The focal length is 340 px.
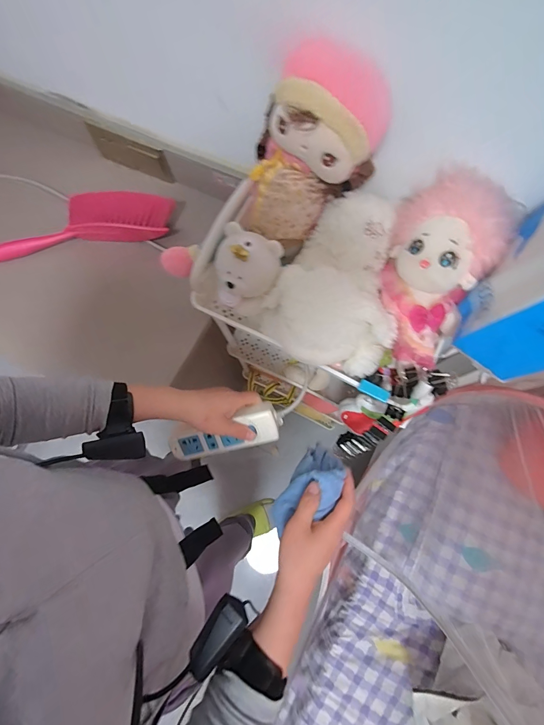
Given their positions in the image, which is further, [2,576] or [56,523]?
[56,523]

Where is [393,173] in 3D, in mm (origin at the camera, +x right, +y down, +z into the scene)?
(278, -433, 777)

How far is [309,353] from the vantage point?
0.431 meters

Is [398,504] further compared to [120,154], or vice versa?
[398,504]

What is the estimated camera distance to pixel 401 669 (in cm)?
67.3

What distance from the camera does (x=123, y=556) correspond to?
0.285 meters

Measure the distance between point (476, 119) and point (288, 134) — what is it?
0.549 m

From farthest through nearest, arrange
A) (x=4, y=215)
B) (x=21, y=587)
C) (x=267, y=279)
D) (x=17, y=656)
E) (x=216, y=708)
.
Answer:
(x=4, y=215) → (x=267, y=279) → (x=216, y=708) → (x=21, y=587) → (x=17, y=656)

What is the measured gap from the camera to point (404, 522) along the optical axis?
29.12 inches

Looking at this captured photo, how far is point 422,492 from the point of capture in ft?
2.453

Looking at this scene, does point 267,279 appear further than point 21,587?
Yes

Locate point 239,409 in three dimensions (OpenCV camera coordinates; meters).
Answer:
(-0.049, 0.070, 0.504)

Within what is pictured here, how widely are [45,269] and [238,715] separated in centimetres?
76.9

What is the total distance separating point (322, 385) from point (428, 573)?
43.2cm

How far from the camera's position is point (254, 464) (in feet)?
4.424

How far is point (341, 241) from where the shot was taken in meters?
0.444

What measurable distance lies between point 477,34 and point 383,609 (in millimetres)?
1070

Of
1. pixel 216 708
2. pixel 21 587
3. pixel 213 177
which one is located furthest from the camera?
pixel 213 177

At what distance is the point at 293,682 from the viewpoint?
74.3 cm

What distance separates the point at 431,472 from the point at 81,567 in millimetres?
716

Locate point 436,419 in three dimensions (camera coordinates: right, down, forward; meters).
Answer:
(0.384, 0.134, 0.794)

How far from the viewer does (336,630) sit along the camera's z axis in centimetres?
72.4

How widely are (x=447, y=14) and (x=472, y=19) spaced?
0.048 meters
